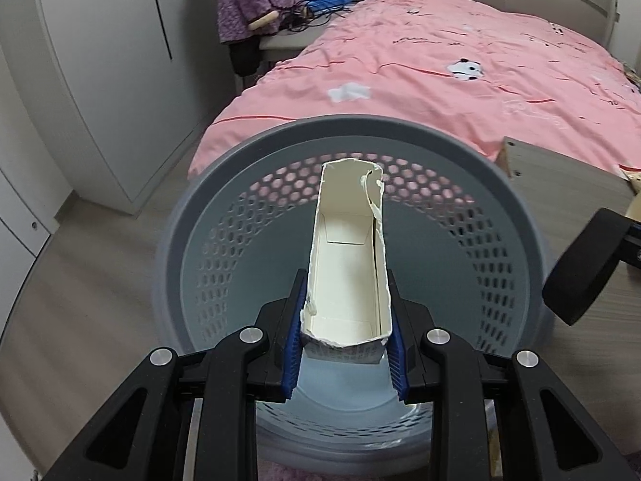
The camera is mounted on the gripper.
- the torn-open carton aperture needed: 2.7 centimeters
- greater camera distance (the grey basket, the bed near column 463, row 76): the bed
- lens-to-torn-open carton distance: 10.5 centimeters
